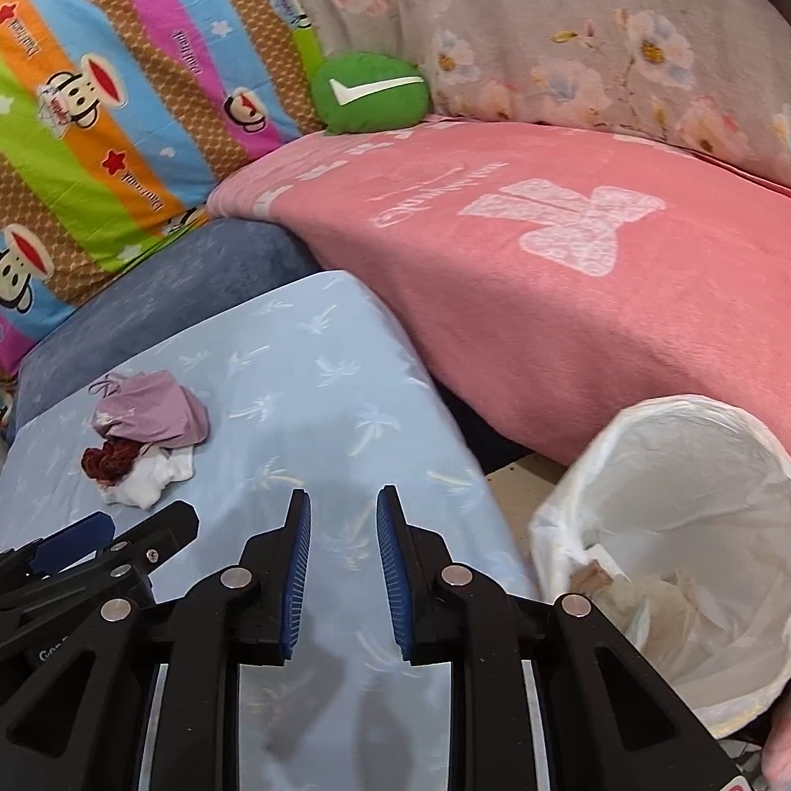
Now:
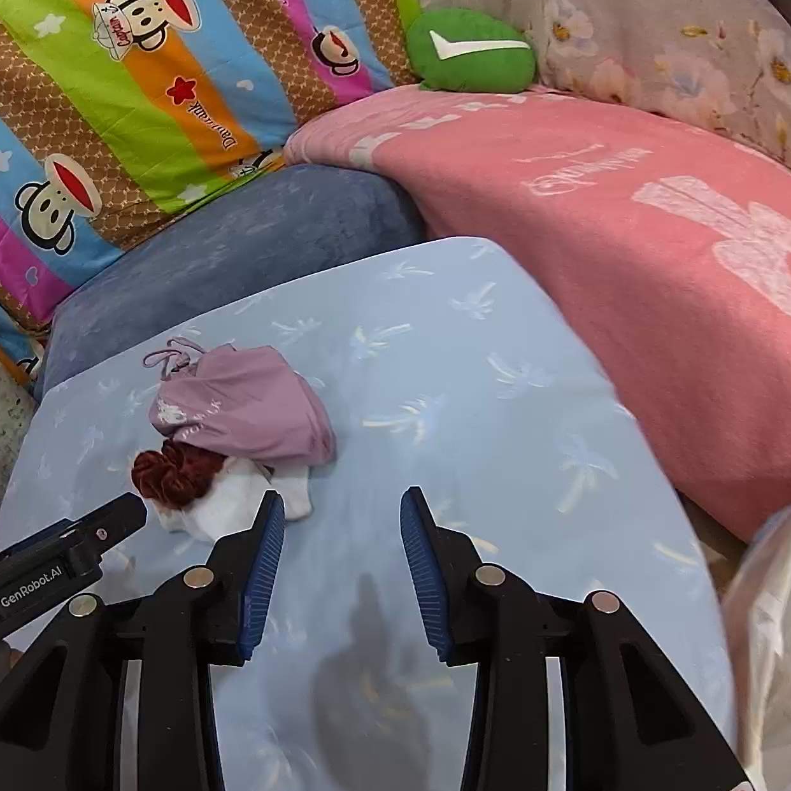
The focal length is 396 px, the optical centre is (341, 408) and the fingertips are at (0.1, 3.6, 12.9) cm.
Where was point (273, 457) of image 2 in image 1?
[164, 439]
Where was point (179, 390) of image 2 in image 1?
[108, 403]
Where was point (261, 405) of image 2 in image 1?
[159, 407]
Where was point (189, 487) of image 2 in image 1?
[117, 465]
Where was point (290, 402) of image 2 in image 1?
[175, 404]
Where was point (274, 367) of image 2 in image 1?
[167, 382]
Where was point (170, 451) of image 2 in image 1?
[107, 447]
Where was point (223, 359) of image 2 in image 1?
[136, 381]
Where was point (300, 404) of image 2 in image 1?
[181, 404]
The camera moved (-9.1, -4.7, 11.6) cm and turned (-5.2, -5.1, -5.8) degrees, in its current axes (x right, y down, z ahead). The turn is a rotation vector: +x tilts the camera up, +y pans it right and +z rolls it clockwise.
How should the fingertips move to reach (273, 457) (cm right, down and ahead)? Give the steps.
Match in image 1: (164, 439)
Lens distortion: small
With the camera's turn undone = (164, 439) rotated by (5.2, 5.1, 5.8) degrees = (205, 387)
Disparity in y = 387 - 457 = -70 px
Pixels from centre = 387 - 408 = -21 px
Depth = (focal length × move down - pixels from centre × move ahead) / disparity = (396 × (-4.7) - (-21) × 11.6) / (-70) = (-1861.2 - (-243.6)) / (-70) = -1617.6 / (-70) = 23.1 cm
Right of the camera = (x - centre x) × depth / focal length = (273 - 341) × 23.1 / 396 = -4.0 cm
Down from the camera = (y - centre y) × depth / focal length = (457 - 408) × 23.1 / 396 = 2.9 cm
Offset = (right, down, depth) - fingertips = (-4.0, 2.9, 23.1) - (0.1, 3.6, 12.9) = (-4.1, -0.7, 10.2) cm
Would closing now pinch that exact spot? no
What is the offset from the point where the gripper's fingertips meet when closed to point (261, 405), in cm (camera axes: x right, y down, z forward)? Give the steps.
Match in image 1: (159, 407)
Lens distortion: too large to triangulate
Depth ≈ 24.6 cm
Right of the camera = (x - centre x) × depth / focal length = (261 - 341) × 24.6 / 396 = -5.0 cm
Down from the camera = (y - centre y) × depth / focal length = (405 - 408) × 24.6 / 396 = -0.2 cm
Offset = (right, down, depth) - fingertips = (-5.0, -0.2, 24.6) - (0.1, 3.6, 12.9) = (-5.1, -3.8, 11.7) cm
Would closing now pinch that exact spot? no
